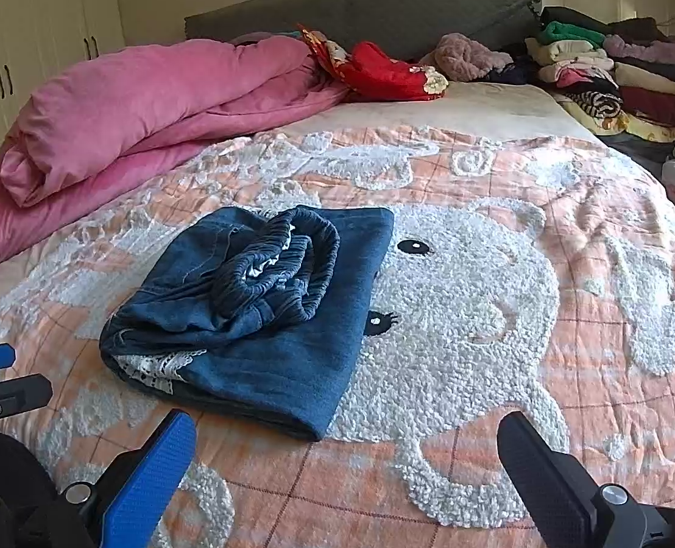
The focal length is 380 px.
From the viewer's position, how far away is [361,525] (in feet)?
0.521

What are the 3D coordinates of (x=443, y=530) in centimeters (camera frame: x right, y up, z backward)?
(5.2, -12.5, -14.7)

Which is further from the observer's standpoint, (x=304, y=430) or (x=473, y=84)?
(x=473, y=84)

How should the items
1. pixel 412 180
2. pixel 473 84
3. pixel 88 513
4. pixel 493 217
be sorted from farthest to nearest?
1. pixel 473 84
2. pixel 412 180
3. pixel 493 217
4. pixel 88 513

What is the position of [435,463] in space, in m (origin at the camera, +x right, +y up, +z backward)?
(0.053, -0.101, -0.177)

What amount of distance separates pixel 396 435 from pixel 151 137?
28.73 inches

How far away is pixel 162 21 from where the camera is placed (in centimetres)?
209.7

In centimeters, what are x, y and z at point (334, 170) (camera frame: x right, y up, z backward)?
(-0.4, 13.9, -49.1)

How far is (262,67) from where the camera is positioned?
887 millimetres

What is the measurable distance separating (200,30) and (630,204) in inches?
102.29

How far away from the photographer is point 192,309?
22.8cm

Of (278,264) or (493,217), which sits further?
(493,217)

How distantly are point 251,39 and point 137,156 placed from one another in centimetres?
148.0

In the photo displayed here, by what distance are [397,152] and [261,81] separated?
1.753 feet

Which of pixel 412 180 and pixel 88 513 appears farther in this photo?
pixel 412 180

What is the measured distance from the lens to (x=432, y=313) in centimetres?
26.2

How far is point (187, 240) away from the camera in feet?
1.029

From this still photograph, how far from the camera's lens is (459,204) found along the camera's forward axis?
16.28 inches

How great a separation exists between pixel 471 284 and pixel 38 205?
735 millimetres

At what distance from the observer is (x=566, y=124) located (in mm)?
794

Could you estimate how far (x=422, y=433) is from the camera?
0.193m

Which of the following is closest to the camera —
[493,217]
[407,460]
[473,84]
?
[407,460]

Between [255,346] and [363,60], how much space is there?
43.27 inches
